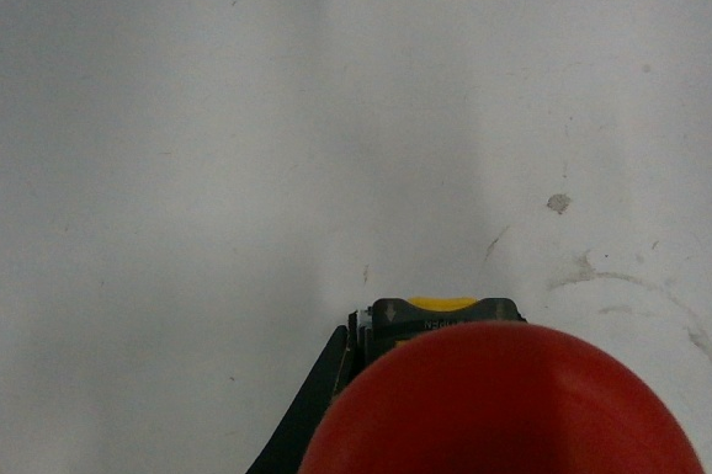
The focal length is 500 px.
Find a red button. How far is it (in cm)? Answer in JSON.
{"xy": [497, 432], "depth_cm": 5.6}
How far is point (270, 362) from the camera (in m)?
0.111
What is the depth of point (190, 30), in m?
0.126
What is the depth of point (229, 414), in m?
0.109
